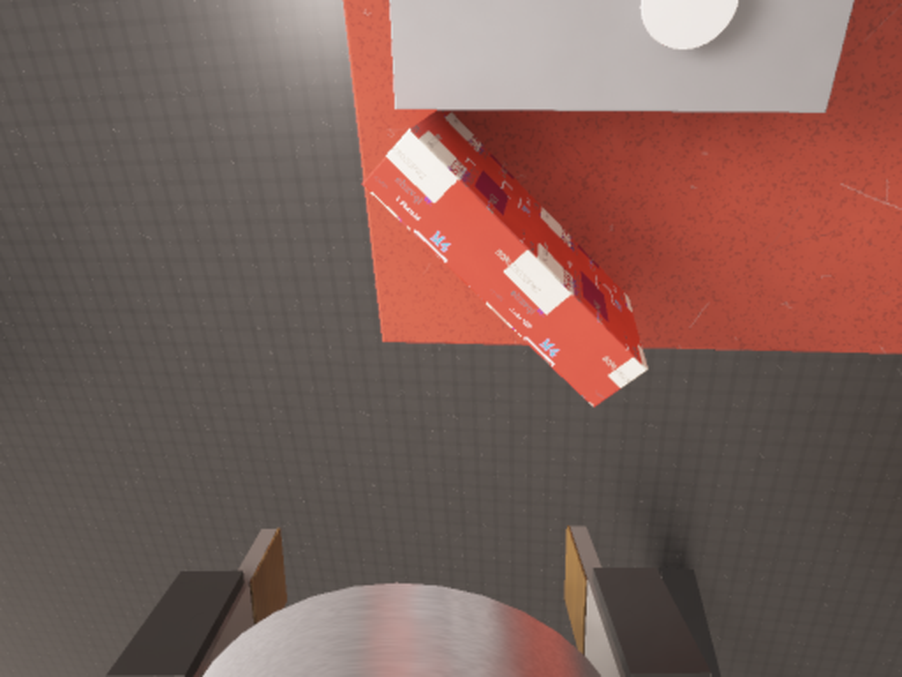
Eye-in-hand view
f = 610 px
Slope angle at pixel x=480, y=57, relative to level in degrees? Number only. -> 0
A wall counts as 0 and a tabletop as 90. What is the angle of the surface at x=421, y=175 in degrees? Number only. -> 90
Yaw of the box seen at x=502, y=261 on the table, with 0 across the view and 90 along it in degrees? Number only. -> 44
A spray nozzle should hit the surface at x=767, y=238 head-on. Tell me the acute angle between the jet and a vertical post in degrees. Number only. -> 0
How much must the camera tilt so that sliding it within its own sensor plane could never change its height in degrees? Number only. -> 28
